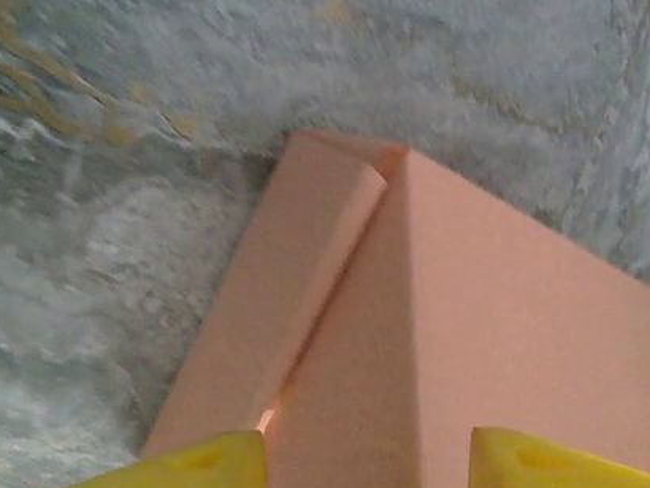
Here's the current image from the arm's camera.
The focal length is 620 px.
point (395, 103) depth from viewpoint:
17.6 cm
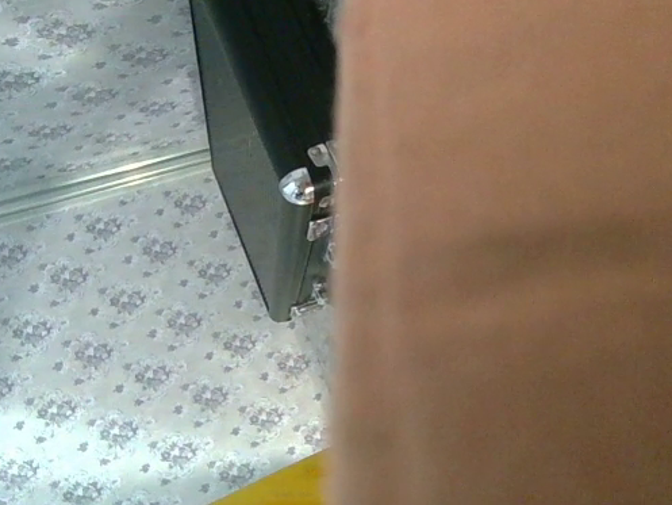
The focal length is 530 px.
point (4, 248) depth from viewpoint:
77.0 cm
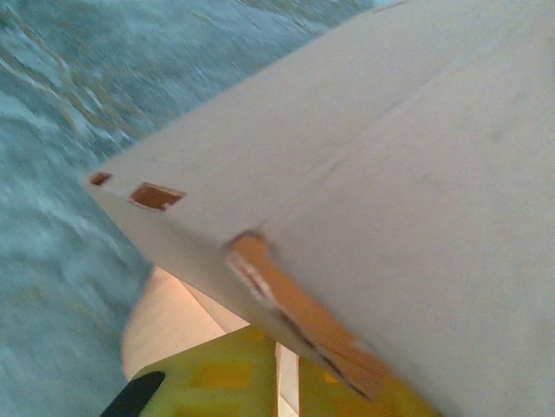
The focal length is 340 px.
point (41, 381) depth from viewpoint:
11.1 cm
